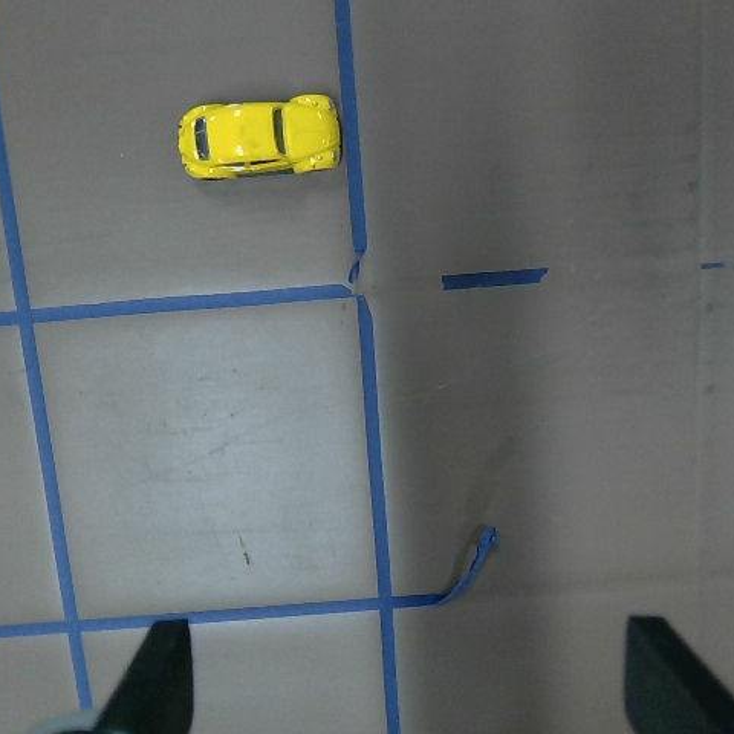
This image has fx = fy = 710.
Q1. If you want to line up with the yellow beetle car at (246, 138), is it a left or a right move?
A1. Left

Q2. What is the forward (approach-axis) distance from the jaw tips to the yellow beetle car at (246, 138) in centimetres?
A2. 30.7 cm

